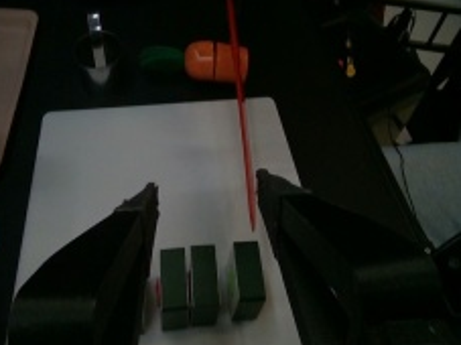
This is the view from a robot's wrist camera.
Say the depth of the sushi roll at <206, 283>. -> 21.5 cm
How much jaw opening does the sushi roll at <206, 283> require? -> 1.7 cm
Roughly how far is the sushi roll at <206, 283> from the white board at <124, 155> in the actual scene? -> 13.4 cm
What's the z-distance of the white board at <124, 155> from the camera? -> 30.4 cm
